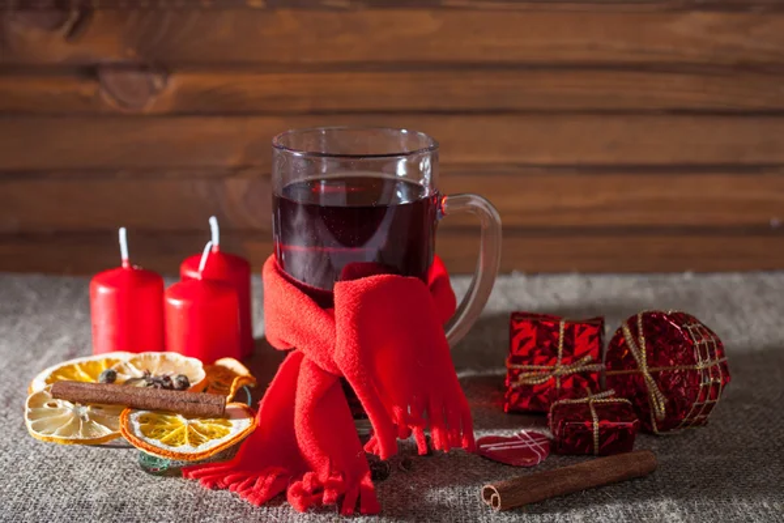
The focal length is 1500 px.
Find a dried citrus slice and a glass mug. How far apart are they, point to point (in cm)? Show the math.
Dried citrus slice: pixel (186, 432), depth ≈ 69.3 cm
Glass mug: pixel (369, 211), depth ≈ 69.7 cm
Difference in the image plane ≈ 13.2 cm
Depth difference = 69.7 − 69.3 = 0.4 cm
Straight-line distance = √(difference in the image plane² + depth difference²) = √(13.2² + 0.4²) = 13.2 cm
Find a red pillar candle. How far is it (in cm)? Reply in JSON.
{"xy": [229, 277], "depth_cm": 83.3}
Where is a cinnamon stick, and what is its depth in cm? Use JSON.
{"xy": [567, 480], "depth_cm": 67.6}
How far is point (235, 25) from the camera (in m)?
0.995
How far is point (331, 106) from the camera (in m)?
1.022
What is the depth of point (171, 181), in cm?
104.2
